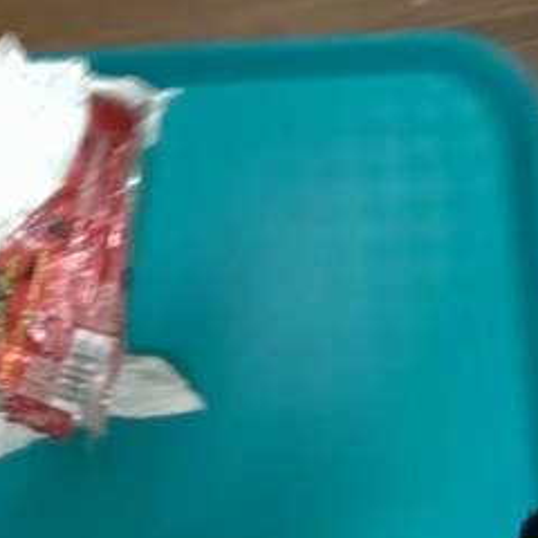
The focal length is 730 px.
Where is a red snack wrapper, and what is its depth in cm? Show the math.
Position in the image: (28, 364)
Endpoints: (10, 418), (131, 109)
Size in the image = sqrt((131 - 10)^2 + (418 - 109)^2) = 332 px
True size ≈ 13.1 cm
Distance from the camera = focal length * true size / size in the image = 730 * 13.1 / 332 = 28.8 cm
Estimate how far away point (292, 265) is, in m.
0.314
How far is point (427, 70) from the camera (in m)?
0.313
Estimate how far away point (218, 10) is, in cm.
33.0
